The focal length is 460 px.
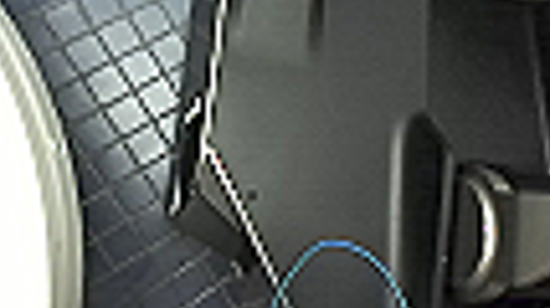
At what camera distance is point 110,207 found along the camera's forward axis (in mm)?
677

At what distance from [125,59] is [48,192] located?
46.1cm

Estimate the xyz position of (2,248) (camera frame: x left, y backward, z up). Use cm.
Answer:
(14.5, -25.9, -5.1)

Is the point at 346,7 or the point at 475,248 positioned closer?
the point at 475,248

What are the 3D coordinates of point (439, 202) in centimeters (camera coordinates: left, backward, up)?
(-15.2, -41.4, -4.5)

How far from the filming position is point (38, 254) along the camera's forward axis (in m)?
0.257

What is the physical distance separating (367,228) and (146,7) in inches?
18.93

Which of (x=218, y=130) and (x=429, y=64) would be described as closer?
(x=218, y=130)

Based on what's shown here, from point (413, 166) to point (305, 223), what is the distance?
12.1 centimetres

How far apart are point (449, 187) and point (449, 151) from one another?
3.4cm

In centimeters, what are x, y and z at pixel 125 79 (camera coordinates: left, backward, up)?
(21.5, -68.8, 10.8)

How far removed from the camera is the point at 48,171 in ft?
0.892

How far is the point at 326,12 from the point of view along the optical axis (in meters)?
0.462

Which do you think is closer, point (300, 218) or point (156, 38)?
point (300, 218)

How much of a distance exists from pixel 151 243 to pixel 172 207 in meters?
0.232

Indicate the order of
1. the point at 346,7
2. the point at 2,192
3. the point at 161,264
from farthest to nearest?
the point at 161,264 → the point at 346,7 → the point at 2,192

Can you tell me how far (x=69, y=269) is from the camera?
283 mm

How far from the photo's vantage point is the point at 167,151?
2.288 feet

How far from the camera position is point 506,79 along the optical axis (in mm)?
552

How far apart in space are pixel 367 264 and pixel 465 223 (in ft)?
0.316

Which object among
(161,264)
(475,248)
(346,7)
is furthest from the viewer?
(161,264)

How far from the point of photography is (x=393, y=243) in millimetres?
433

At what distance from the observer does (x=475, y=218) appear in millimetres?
387
